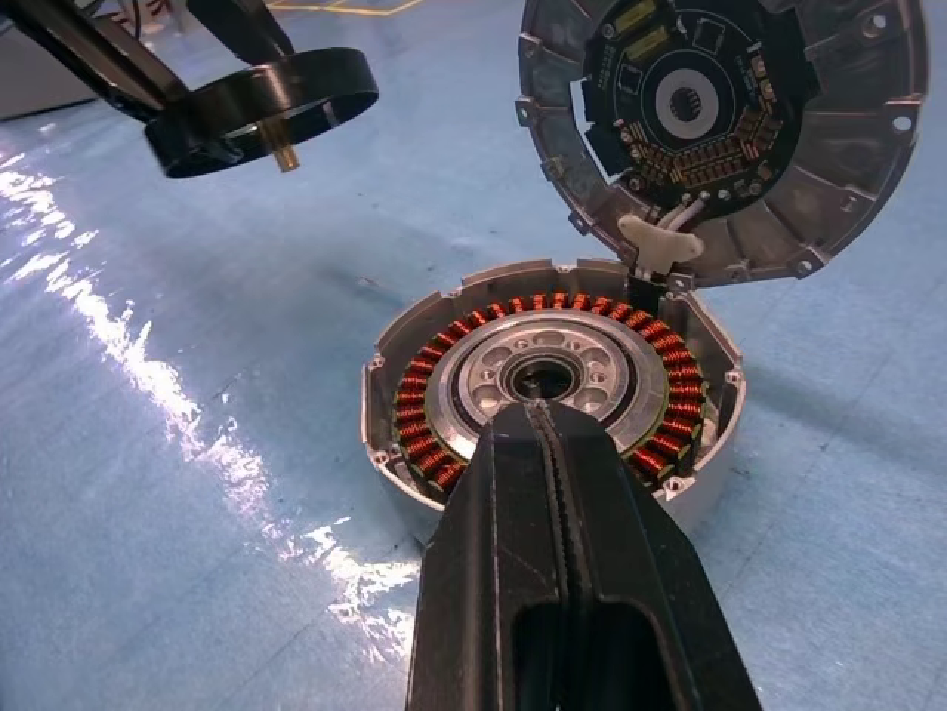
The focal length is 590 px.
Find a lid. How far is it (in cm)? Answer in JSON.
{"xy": [750, 125], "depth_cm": 12.8}
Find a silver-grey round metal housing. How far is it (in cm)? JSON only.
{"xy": [866, 45], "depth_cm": 10.3}
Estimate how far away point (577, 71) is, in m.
0.149
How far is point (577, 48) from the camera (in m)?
0.144
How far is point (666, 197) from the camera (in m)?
0.155
